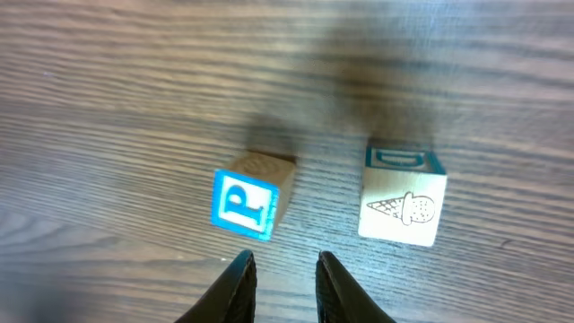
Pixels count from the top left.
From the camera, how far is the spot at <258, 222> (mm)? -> Approximately 130 millimetres.
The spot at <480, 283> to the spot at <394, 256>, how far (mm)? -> It comes to 42 millimetres.
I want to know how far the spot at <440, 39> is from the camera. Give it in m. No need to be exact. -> The spot at <440, 39> sits about 0.12 metres away.
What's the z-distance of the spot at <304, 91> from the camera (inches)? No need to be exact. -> Close to 5 inches.
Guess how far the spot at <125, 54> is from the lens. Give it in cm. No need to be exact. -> About 16 centimetres.
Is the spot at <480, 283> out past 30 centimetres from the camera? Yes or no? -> No
